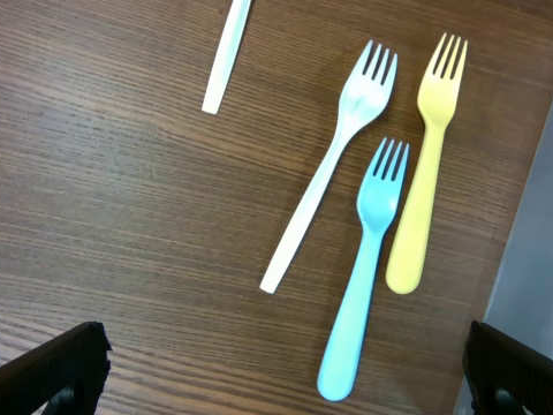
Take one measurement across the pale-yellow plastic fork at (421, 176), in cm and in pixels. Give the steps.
Real span ≈ 16.7 cm
Endpoints: (398, 293), (449, 36)
Span in the image = √((449 - 398)² + (293 - 36)²) = 262 px
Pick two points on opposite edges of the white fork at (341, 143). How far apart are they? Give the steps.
Real span ≈ 16.6 cm
Endpoints: (267, 292), (388, 49)
Span in the image = √((388 - 267)² + (292 - 49)²) = 271 px
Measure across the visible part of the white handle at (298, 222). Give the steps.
Real span ≈ 10.4 cm
Endpoints: (266, 291), (341, 135)
Span in the image = √((341 - 266)² + (291 - 135)²) = 173 px
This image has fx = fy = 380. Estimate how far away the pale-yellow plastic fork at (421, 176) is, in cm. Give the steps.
Depth = focal length × real span / span in the image = 380 × 16.7 / 262 = 24.2 cm
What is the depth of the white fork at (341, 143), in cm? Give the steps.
Depth = focal length × real span / span in the image = 380 × 16.6 / 271 = 23.3 cm
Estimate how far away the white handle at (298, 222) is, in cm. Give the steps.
Depth = focal length × real span / span in the image = 380 × 10.4 / 173 = 22.8 cm
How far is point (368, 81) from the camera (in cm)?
22.0
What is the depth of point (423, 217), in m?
0.229
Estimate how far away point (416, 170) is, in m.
0.231
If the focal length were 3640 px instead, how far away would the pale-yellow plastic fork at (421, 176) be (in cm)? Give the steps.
Depth = focal length × real span / span in the image = 3640 × 16.7 / 262 = 232.0 cm
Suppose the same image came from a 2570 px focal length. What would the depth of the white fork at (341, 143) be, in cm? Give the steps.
Depth = focal length × real span / span in the image = 2570 × 16.6 / 271 = 157.4 cm
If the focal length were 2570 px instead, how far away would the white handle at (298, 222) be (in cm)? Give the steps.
Depth = focal length × real span / span in the image = 2570 × 10.4 / 173 = 154.5 cm
